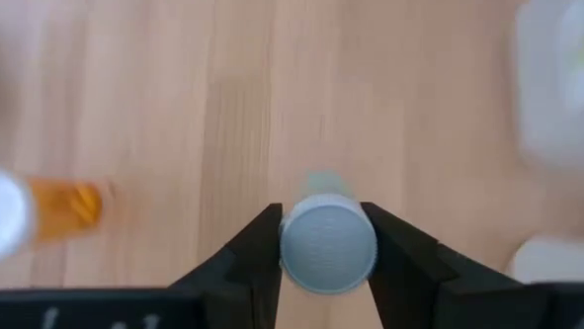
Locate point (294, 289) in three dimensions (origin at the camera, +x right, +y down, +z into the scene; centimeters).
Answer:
(0.2, 8.4, 21.3)

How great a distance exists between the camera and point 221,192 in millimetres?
221

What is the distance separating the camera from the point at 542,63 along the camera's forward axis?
0.731 ft

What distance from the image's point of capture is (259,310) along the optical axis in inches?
2.75

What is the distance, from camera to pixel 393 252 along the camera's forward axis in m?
0.077

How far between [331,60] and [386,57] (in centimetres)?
3.9

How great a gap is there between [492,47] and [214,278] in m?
0.250

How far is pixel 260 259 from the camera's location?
2.76 inches

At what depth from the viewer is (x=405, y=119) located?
22.2 centimetres

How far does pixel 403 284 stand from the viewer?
73 mm

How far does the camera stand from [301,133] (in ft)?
0.732

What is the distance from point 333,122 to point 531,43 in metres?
0.151

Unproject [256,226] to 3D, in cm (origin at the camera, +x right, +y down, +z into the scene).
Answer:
(-1.0, 1.7, 8.7)

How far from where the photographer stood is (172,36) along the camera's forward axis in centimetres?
23.3

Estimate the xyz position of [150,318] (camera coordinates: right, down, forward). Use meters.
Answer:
(-0.016, 0.017, 0.035)

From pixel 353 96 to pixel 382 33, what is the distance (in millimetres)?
51

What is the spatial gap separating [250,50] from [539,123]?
0.207m

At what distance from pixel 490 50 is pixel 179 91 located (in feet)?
0.732
